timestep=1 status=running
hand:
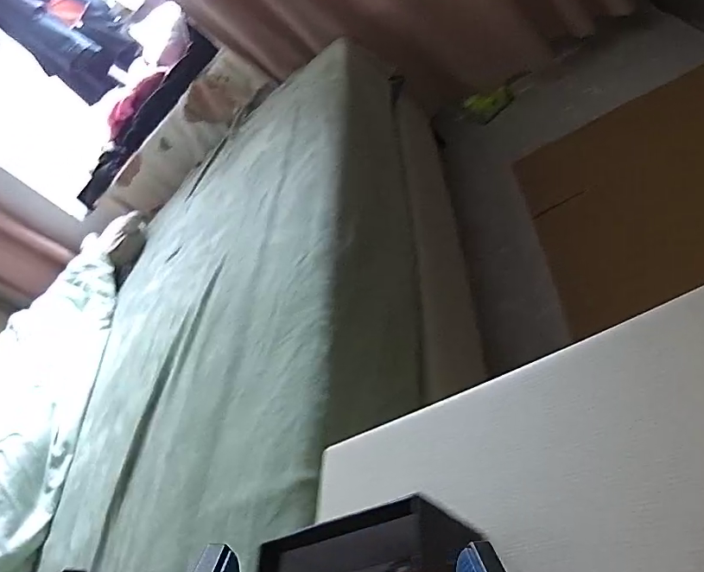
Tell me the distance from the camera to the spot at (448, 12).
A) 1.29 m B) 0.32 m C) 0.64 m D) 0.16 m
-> A
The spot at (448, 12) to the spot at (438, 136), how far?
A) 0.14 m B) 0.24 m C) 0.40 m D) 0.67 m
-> C
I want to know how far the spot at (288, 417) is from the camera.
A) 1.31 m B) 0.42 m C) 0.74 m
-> B
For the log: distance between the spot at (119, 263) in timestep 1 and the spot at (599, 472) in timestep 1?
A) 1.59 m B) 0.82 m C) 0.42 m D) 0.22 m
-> A
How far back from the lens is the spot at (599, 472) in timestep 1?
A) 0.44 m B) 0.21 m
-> B
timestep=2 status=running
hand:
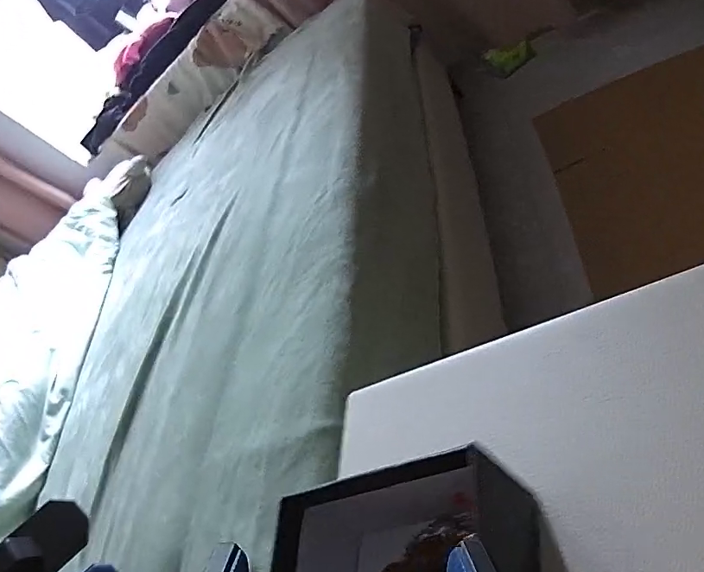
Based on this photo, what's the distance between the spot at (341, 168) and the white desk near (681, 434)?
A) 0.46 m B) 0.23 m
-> A
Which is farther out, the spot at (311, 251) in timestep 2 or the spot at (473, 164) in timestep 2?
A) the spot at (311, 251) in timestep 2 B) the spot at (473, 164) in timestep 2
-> B
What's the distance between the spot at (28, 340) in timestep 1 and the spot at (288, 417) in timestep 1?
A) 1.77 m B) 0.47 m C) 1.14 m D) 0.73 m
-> C
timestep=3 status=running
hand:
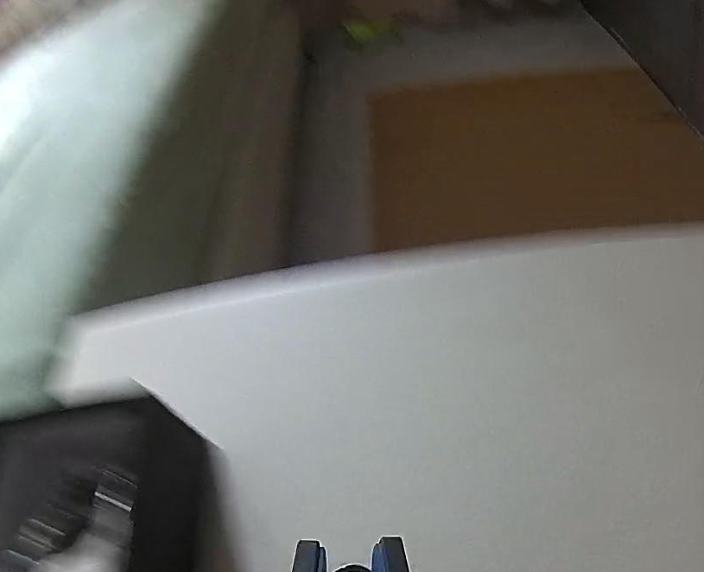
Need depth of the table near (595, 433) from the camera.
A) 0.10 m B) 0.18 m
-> B
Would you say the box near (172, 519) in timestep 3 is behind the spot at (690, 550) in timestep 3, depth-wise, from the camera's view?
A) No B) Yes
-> B
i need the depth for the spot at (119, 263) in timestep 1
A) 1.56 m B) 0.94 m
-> A
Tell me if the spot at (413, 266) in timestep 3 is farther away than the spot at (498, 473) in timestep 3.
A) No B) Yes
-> B
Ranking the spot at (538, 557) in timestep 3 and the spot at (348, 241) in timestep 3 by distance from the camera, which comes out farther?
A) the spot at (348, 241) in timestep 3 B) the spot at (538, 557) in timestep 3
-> A
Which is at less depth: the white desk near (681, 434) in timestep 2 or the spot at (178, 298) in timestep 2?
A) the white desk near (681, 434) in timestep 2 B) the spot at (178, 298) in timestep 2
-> A
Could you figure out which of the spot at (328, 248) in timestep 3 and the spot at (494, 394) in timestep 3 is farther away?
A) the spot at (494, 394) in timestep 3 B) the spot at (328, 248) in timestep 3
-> B
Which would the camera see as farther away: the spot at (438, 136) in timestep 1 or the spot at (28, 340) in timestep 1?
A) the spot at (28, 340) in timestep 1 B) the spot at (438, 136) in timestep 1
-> B
